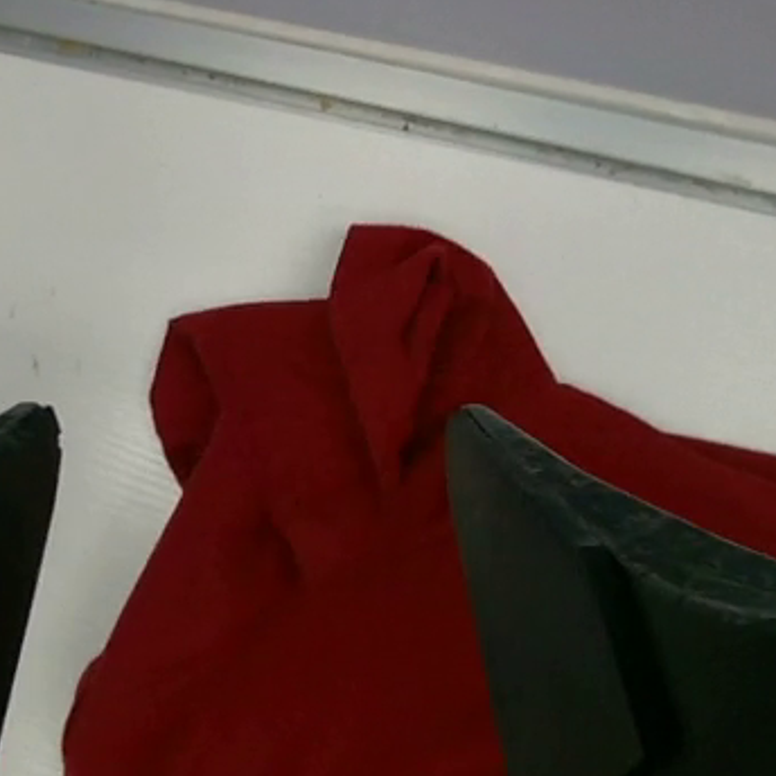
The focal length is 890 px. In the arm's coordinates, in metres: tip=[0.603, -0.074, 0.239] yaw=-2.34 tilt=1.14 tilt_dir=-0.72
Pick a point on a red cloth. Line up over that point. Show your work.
Red cloth: pixel (285, 693)
Going straight down, the gripper lands at: (325, 493)
Gap right in the image ≈ -0.017 m
Gap up in the image ≈ -0.074 m
Image right, in the arm's axes = (cos(yaw), sin(yaw)) = (cos(-2.34), sin(-2.34)) = (-0.696, -0.718)
Image up, in the arm's axes = (-sin(yaw), cos(yaw)) = (0.718, -0.696)
Move = gap right × image right + gap up × image up = -0.017 × (-0.696, -0.718) + (-0.074) × (0.718, -0.696) = (-0.041, 0.064) m
New position = tip + move = (0.603, -0.074) + (-0.041, 0.064) = (0.562, -0.010) m
Length of the move = √((-0.041)² + 0.064²) = 0.076 m
Lined up to begin with (within 0.02 m)? 0.076 ≥ 0.02, so no
